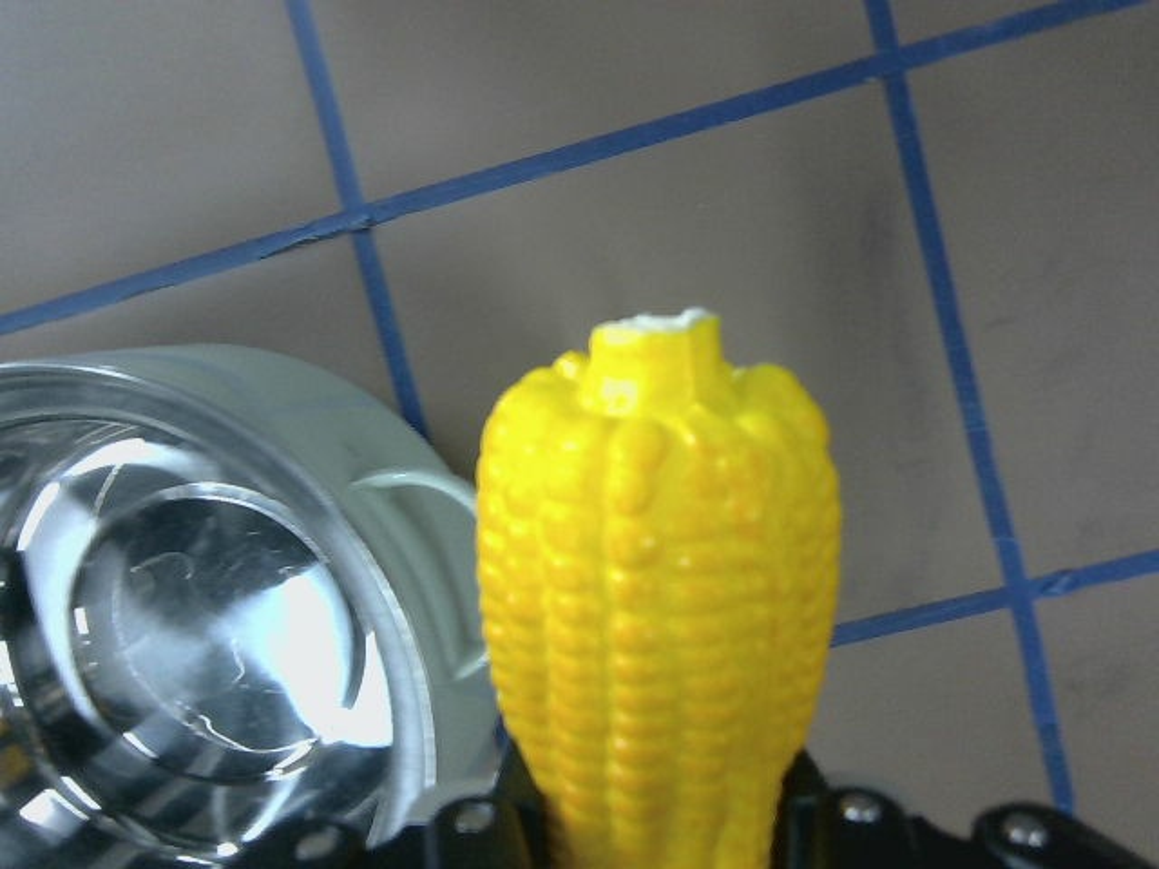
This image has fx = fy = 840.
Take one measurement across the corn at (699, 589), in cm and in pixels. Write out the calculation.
Actual size ≈ 4.7 cm
Edges: (482, 589), (835, 589)
Apparent size = 835 - 482 = 353 px
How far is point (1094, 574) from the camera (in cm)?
36.9
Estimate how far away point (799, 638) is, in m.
0.109
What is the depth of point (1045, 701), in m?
0.377
